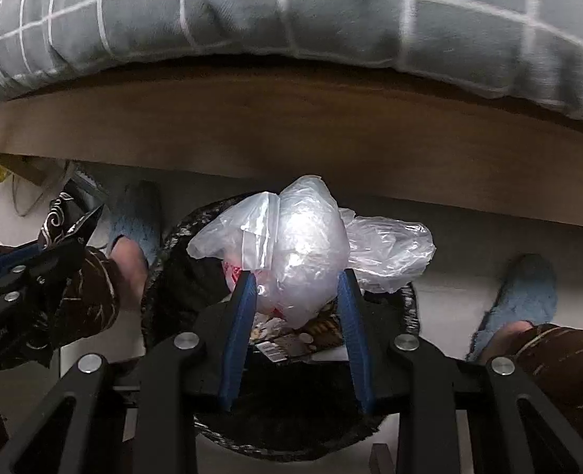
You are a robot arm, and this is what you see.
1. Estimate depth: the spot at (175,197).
Around 0.636 m
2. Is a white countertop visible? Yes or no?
No
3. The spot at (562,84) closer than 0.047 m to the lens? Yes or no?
No
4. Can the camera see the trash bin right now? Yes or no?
Yes
